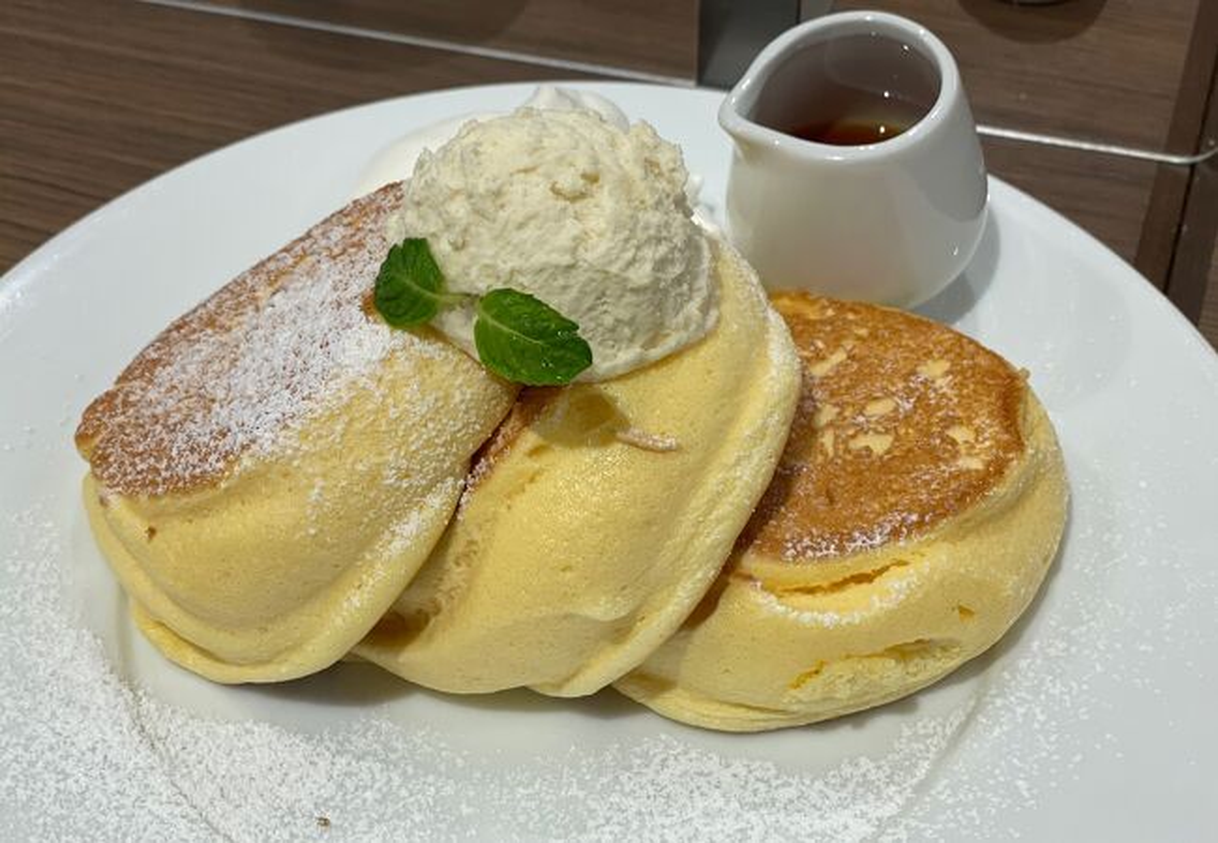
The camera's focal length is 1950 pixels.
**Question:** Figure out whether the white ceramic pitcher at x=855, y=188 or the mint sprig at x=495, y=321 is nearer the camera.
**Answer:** The mint sprig.

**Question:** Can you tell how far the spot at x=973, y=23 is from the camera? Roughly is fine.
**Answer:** About 58 cm.

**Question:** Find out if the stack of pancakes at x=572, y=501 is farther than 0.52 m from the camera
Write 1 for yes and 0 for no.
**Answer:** 0

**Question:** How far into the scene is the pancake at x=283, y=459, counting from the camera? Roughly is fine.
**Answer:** About 34 cm.

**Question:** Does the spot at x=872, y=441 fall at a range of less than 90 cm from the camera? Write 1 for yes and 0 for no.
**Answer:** 1

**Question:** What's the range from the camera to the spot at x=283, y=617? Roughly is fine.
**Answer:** About 36 cm.

